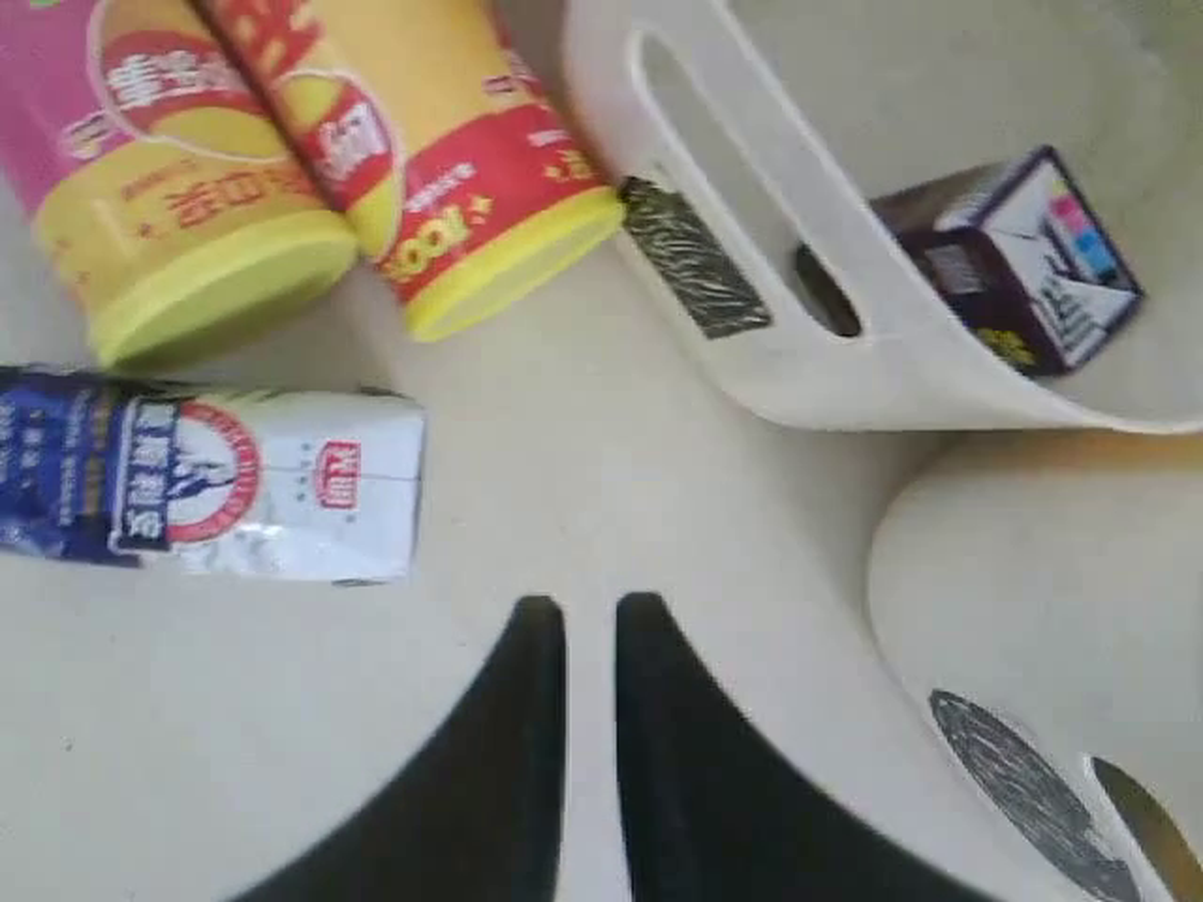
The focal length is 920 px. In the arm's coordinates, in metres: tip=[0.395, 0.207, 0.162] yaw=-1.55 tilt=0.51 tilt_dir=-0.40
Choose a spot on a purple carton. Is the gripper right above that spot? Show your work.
Purple carton: at (1015, 254)
Spot straight below the gripper: (463, 572)
Offset right in the picture ≈ 0.125 m
Offset up in the picture ≈ 0.084 m
Picture right, in the arm's axes = (cos(yaw), sin(yaw)) = (cos(-1.55), sin(-1.55)) = (0.021, -1.000)
Picture up, in the arm's axes = (-sin(yaw), cos(yaw)) = (1.000, 0.021)
Move = offset right * picture right + offset up * picture up = 0.125 * (0.021, -1.000) + 0.084 * (1.000, 0.021) = (0.087, -0.123) m
Goal = tip + move = (0.395, 0.207) + (0.087, -0.123) = (0.482, 0.084) m
Length of the move = sqrt(0.087^2 + (-0.123)^2) = 0.151 m
Lined up (within 0.02 m)? 0.151 >= 0.02, so no
